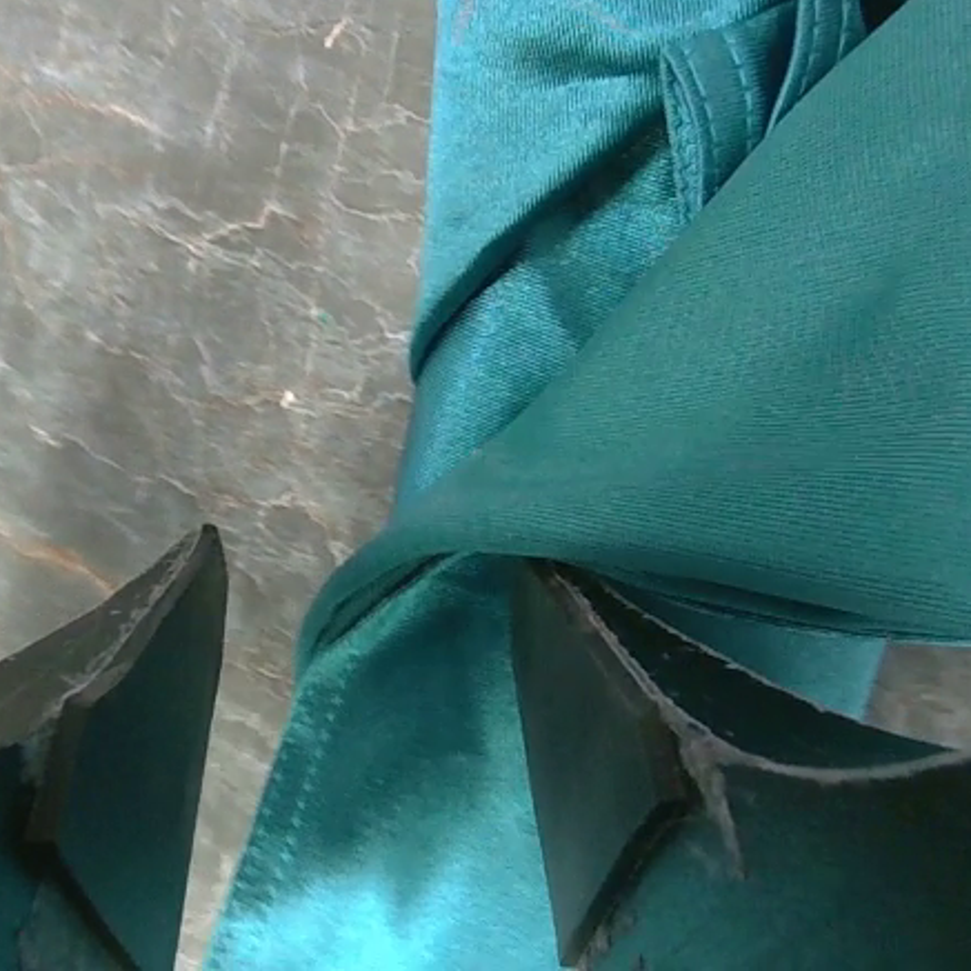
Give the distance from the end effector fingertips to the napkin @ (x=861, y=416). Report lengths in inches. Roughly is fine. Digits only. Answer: 3
